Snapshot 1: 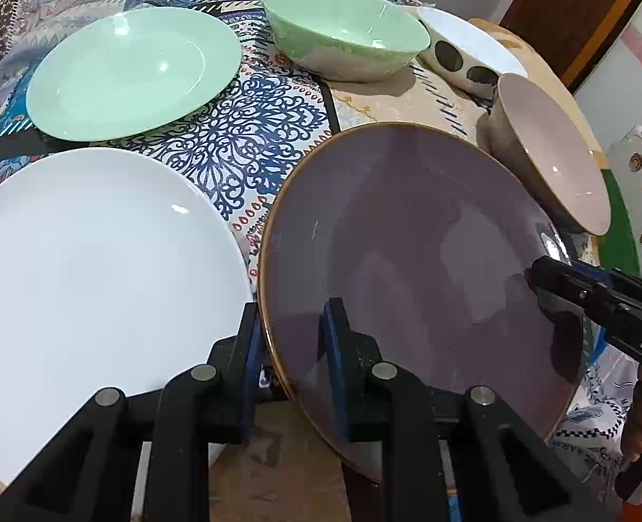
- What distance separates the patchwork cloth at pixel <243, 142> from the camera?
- 17.8cm.
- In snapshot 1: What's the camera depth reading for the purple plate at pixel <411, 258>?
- 16.3cm.
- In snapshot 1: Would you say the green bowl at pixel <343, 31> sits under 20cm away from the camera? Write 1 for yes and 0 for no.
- 0
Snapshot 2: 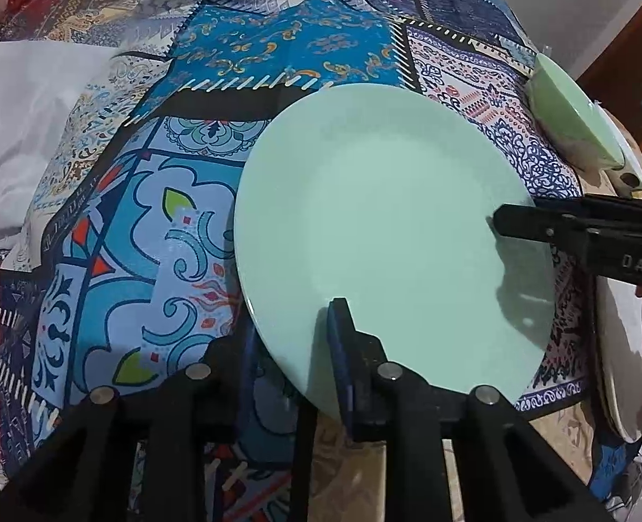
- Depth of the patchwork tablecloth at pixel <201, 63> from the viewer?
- 19.9cm.
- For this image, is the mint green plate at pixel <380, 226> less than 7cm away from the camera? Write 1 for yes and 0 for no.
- 0
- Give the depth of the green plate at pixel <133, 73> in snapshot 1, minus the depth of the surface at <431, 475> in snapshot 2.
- 14.4cm.
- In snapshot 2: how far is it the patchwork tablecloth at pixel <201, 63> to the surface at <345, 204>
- 16.9cm.
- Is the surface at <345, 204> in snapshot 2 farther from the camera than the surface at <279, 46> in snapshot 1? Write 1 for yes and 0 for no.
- 0
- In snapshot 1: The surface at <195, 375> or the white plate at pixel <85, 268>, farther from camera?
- The white plate at pixel <85, 268>.
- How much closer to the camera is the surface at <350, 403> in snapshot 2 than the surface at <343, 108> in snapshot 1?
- 12.5cm.
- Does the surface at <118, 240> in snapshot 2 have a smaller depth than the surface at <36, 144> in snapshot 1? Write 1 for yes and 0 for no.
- 1
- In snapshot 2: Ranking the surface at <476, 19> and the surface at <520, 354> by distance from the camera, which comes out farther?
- The surface at <476, 19>.
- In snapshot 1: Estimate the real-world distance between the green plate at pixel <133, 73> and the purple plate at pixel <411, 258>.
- 24.5cm.
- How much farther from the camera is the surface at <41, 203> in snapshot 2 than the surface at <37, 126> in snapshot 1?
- 2.1cm.
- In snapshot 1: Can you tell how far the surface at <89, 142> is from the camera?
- 16.0cm.
